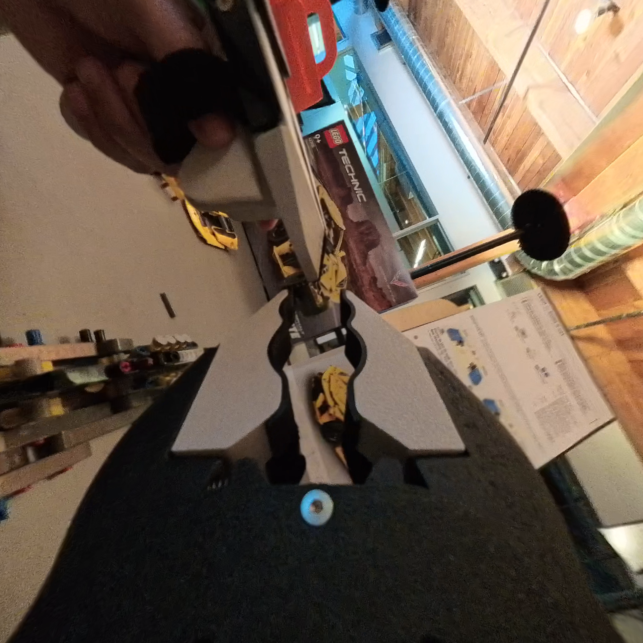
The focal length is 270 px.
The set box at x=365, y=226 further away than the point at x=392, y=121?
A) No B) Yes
A) No
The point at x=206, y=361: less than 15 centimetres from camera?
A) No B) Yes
B) Yes
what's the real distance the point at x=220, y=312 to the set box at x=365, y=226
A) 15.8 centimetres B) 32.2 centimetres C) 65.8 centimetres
B) 32.2 centimetres
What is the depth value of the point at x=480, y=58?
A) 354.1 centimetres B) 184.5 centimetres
A) 354.1 centimetres
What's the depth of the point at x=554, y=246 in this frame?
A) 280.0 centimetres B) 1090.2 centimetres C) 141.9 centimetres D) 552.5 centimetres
C) 141.9 centimetres
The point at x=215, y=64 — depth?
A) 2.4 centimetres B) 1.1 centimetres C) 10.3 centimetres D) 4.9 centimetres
C) 10.3 centimetres
